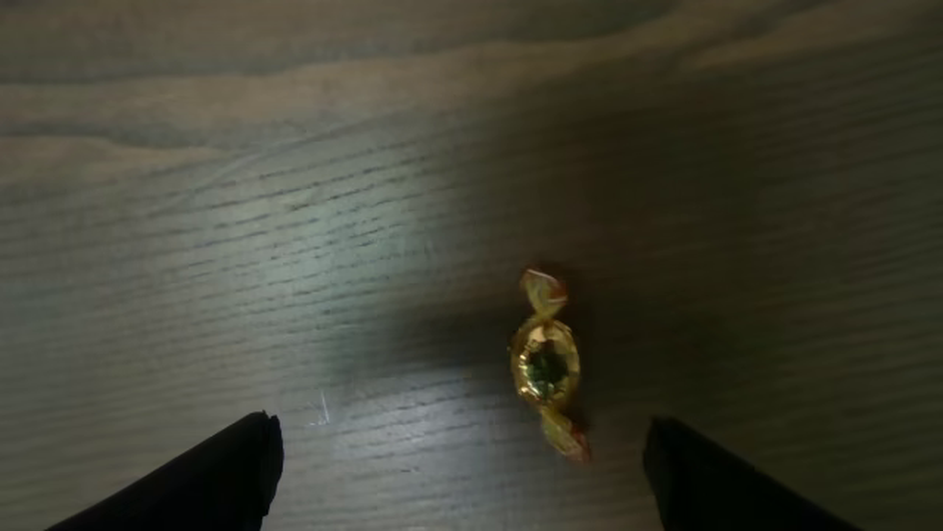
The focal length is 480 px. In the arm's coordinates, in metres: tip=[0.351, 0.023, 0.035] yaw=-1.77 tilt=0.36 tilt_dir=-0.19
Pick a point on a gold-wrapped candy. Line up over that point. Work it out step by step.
Gold-wrapped candy: pixel (545, 356)
Where the gripper would land: (472, 345)
Gap right in the image ≈ 0.021 m
Gap up in the image ≈ 0.002 m
Image right, in the arm's axes = (cos(yaw), sin(yaw)) = (cos(-1.77), sin(-1.77)) = (-0.198, -0.980)
Image up, in the arm's axes = (-sin(yaw), cos(yaw)) = (0.980, -0.198)
Move = gap right · image right + gap up · image up = 0.021 · (-0.198, -0.980) + 0.002 · (0.980, -0.198) = (-0.002, -0.021) m
New position = tip + move = (0.351, 0.023) + (-0.002, -0.021) = (0.349, 0.002) m
Length of the move = √((-0.002)² + (-0.021)²) = 0.021 m
Already lined up (within 0.02 m)? 0.021 ≥ 0.02, so no
